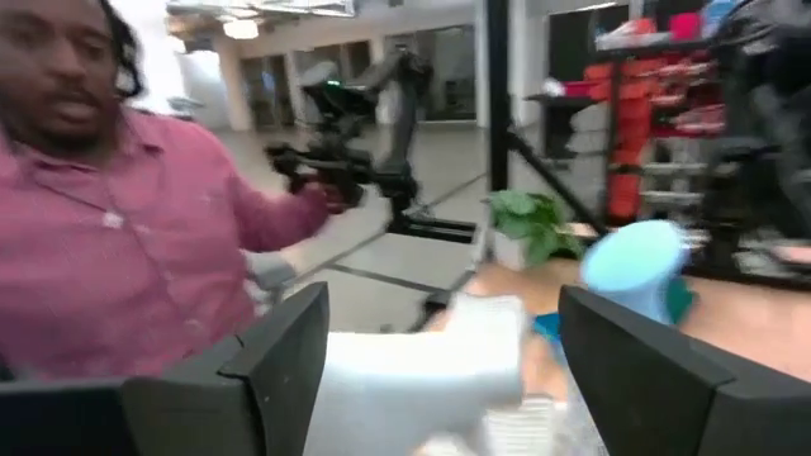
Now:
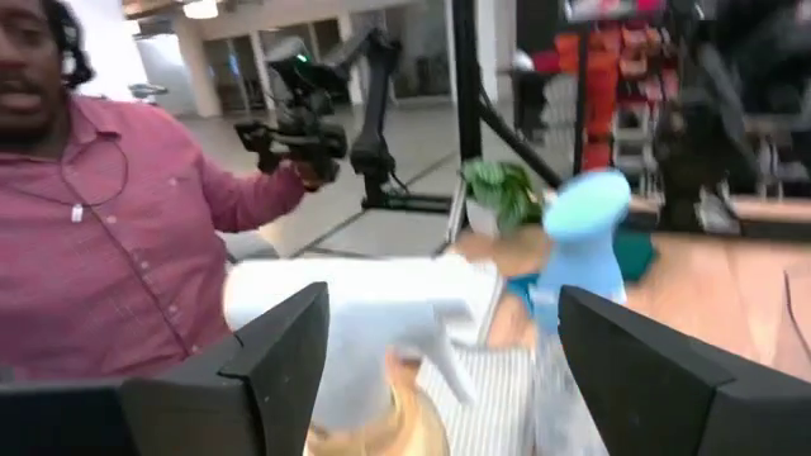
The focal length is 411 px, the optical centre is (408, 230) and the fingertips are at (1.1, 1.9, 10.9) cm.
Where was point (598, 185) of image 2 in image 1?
[648, 234]
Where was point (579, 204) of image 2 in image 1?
[627, 254]
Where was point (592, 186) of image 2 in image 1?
[641, 235]
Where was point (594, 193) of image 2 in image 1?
[644, 243]
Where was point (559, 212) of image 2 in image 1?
[604, 259]
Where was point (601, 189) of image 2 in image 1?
[651, 239]
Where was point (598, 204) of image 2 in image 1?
[648, 255]
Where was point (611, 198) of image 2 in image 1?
[662, 249]
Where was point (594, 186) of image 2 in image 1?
[644, 235]
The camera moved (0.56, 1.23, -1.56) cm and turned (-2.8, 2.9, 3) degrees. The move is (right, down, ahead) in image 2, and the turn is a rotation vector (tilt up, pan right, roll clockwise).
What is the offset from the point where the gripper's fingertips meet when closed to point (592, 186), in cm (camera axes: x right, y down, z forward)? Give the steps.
In image 1: (641, 235)
Lens distortion: small, but the shift is too small to rely on once the turn is undone
Depth by eye ≈ 26.6 cm
Right of the camera = (x - centre x) · depth / focal length = (592 - 408) · 26.6 / 411 = 11.9 cm
Down from the camera = (y - centre y) · depth / focal length = (186 - 230) · 26.6 / 411 = -2.8 cm
From the fingertips = (right, down, depth) - fingertips = (11.9, -2.8, 26.6) - (1.1, 1.9, 10.9) = (10.8, -4.7, 15.7) cm
Between the fingers? no
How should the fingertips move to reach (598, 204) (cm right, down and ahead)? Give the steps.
In image 1: (648, 255)
Lens distortion: small
With the camera's turn undone = (648, 255) rotated by (2.8, -2.9, -3) degrees = (621, 223)
Disparity in x = 621 - 598 = 23 px
Pixels from centre = 621 - 408 = 213 px
Depth = (focal length · move right - pixels from centre · move ahead) / disparity = (411 · 0.56 - 213 · (-1.56)) / 23 = (230.16 - (-332.28)) / 23 = 562.44 / 23 = 24.5 cm
Right of the camera = (x - centre x) · depth / focal length = (598 - 408) · 24.5 / 411 = 11.3 cm
Down from the camera = (y - centre y) · depth / focal length = (204 - 230) · 24.5 / 411 = -1.5 cm
From the fingertips = (right, down, depth) - fingertips = (11.3, -1.5, 24.5) - (1.1, 1.9, 10.9) = (10.2, -3.4, 13.6) cm
Between the fingers? no
